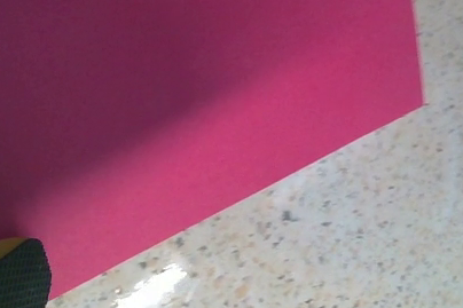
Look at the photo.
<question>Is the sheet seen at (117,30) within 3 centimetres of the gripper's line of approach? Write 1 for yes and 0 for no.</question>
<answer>0</answer>
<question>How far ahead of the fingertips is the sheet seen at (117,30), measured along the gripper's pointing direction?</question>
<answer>34 millimetres</answer>
